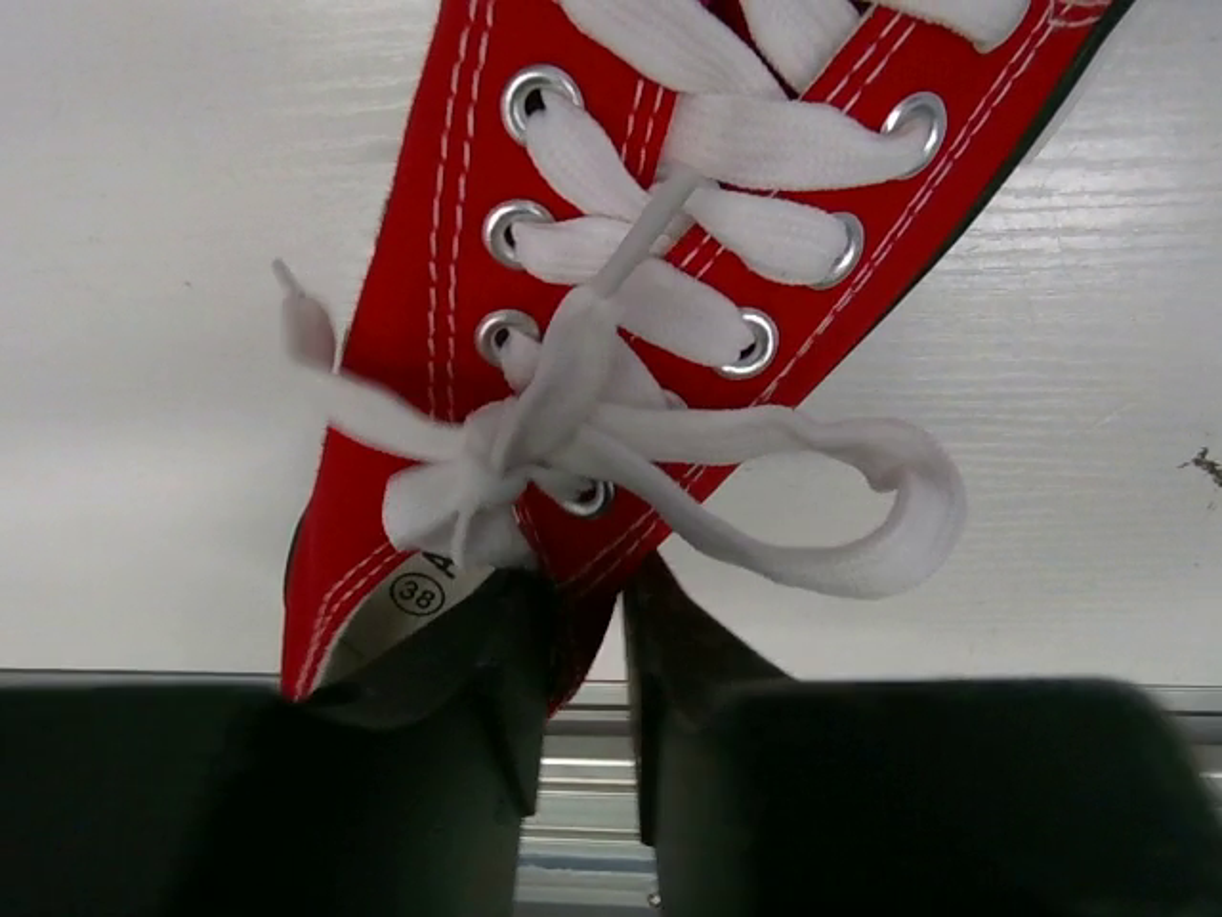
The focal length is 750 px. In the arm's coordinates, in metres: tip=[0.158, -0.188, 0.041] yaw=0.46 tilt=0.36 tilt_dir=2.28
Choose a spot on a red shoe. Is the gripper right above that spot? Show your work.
Red shoe: pixel (715, 186)
Spot straight below the gripper: (587, 550)
Gap right in the picture ≈ 0.021 m
Gap up in the picture ≈ 0.073 m
Picture right, in the arm's axes = (cos(yaw), sin(yaw)) = (cos(0.46), sin(0.46)) = (0.896, 0.444)
Picture up, in the arm's axes = (-sin(yaw), cos(yaw)) = (-0.444, 0.896)
Move = gap right × picture right + gap up × picture up = 0.021 × (0.896, 0.444) + 0.073 × (-0.444, 0.896) = (-0.014, 0.075) m
New position = tip + move = (0.158, -0.188) + (-0.014, 0.075) = (0.144, -0.113) m
Length of the move = √((-0.014)² + 0.075²) = 0.076 m
Lined up (within 0.02 m)? 0.076 ≥ 0.02, so no
